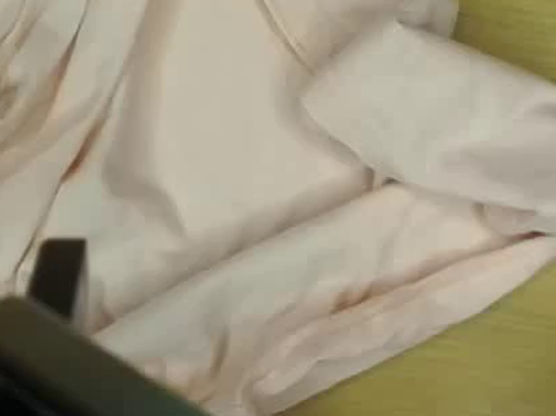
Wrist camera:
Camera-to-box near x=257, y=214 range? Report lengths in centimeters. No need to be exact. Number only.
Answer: no box visible
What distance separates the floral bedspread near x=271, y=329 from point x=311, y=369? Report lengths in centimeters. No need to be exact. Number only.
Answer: not in the image
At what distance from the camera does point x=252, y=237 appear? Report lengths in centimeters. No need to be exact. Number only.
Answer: 47
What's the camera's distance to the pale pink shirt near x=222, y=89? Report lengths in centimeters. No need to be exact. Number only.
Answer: 45
